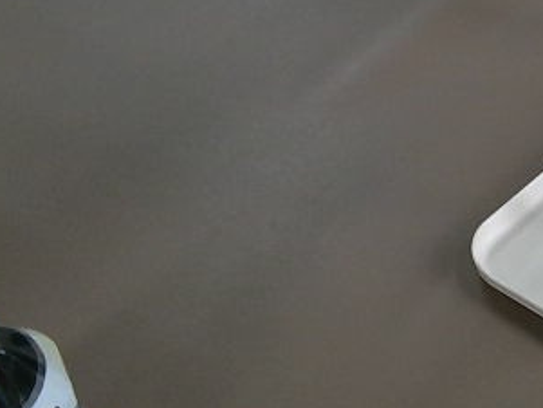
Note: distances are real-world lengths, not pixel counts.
The segment joining the spot at pixel [367, 170] and the spot at pixel [518, 154] has a length of 10.2 cm.
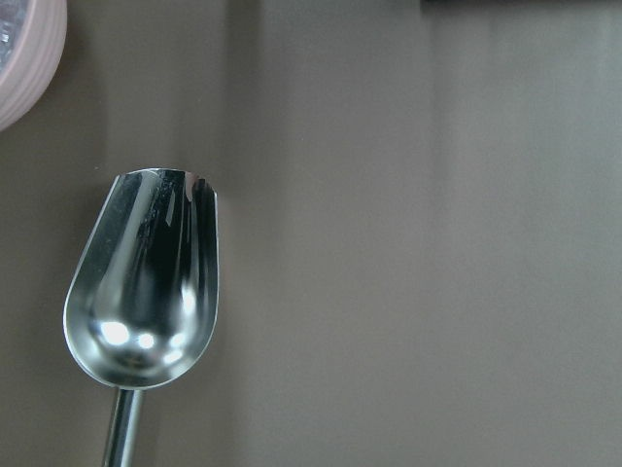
The segment joining the spot at pixel [532, 267] and the spot at pixel [418, 276] has a length of 8.6 cm.
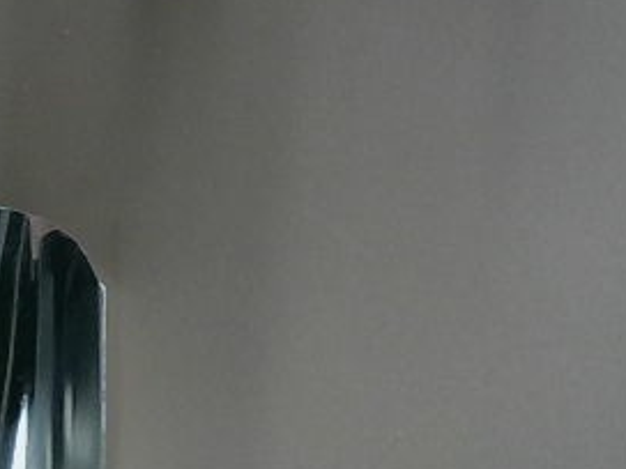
The segment joining the spot at pixel [309, 295] and the spot at pixel [502, 398] has a length of 6.3 cm.
